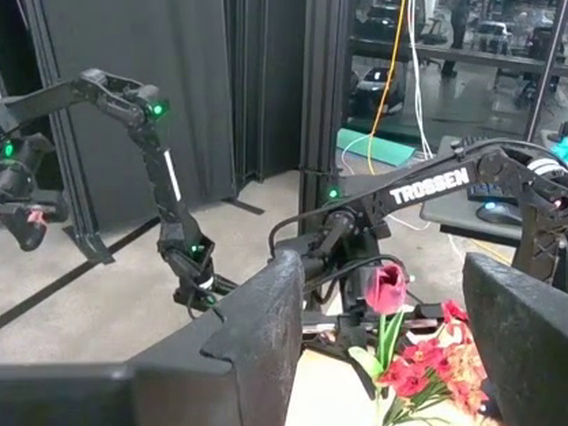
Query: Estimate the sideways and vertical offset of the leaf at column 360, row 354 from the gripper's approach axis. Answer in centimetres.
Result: right 0.1, down 28.9
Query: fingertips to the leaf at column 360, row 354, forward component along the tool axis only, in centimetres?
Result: 30.3
